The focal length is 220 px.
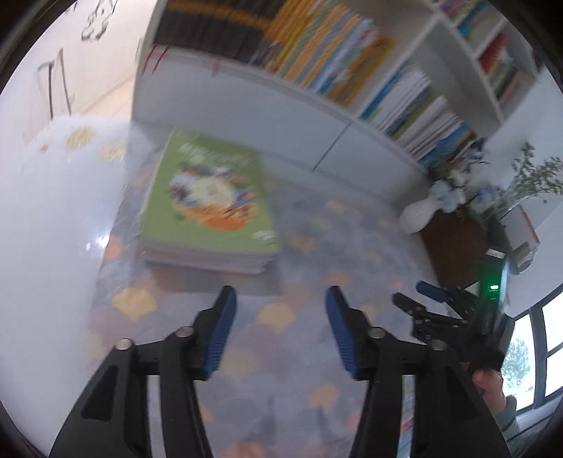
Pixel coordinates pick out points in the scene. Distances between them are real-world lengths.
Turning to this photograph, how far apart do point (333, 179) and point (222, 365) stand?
525mm

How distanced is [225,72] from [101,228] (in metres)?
0.350

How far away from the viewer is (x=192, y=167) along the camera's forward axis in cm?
27.4

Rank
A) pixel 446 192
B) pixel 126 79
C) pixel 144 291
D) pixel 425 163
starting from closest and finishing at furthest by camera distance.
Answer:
pixel 144 291
pixel 446 192
pixel 425 163
pixel 126 79

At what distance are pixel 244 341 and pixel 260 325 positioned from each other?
1.23 inches

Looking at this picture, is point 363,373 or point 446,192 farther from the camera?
point 446,192

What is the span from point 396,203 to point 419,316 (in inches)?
24.35

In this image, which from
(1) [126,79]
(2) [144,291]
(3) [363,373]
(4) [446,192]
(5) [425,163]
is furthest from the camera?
(1) [126,79]

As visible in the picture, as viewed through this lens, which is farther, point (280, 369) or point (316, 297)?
point (316, 297)

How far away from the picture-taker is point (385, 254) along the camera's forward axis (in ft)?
1.622

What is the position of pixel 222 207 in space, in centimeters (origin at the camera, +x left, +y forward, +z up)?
(7.0, 26.0, 3.3)

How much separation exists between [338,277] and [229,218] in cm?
22.6

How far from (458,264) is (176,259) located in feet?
2.607

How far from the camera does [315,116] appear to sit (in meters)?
0.432

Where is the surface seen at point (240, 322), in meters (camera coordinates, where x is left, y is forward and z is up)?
(0.048, 0.256, -0.110)

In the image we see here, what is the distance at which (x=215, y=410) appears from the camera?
17.8 cm

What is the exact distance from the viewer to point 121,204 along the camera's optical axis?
0.850 feet

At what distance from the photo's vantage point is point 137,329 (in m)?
0.190

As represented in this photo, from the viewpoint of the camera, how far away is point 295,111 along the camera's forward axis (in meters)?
0.416

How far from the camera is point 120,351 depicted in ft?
0.185

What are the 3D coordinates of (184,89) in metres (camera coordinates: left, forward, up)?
(0.193, 0.337, 0.295)

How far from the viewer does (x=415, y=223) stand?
1.976 ft

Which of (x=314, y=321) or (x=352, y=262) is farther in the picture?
(x=352, y=262)
